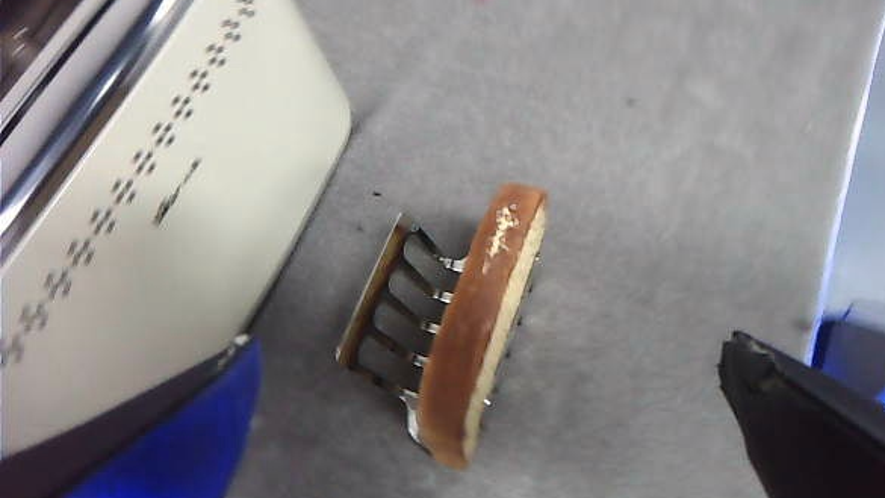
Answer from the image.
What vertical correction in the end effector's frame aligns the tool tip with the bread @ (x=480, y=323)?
The gripper should go 5.0 cm down.
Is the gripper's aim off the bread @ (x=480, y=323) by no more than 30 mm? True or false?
false
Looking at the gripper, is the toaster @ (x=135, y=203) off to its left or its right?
Left, I think.
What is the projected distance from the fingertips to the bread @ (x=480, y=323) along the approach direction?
10.3 cm ahead.
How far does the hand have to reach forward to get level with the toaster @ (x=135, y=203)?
14.5 cm forward.
